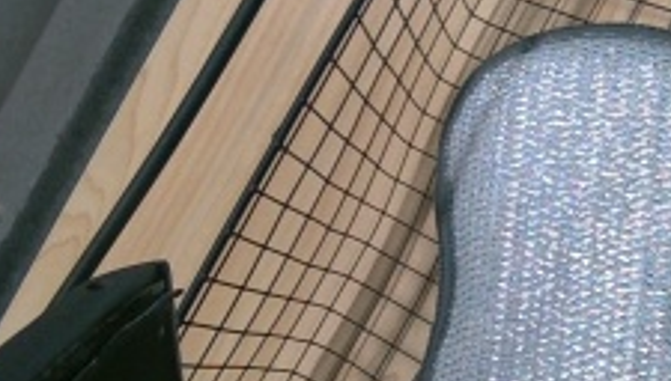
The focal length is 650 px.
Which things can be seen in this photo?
There is a silvery textured item with a dark edge, a black mesh, dark diagonal bars, a wood-grain surface, a black piece at the lower left and a dark grey area in the upper left corner.
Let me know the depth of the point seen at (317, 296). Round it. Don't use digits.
twenty-four centimetres
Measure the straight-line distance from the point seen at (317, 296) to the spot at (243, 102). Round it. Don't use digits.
ten centimetres
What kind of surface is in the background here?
It is a light tan surface with a visible wood grain.
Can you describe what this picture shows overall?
A silvery, shimmering woven item with a dark rounded border fills the right side, next to a black grid of thin mesh. Behind them is a pale wood-grain surface crossed by dark diagonal bars. A black piece pokes in at the lower left, and a dark grey area fills the upper left corner.
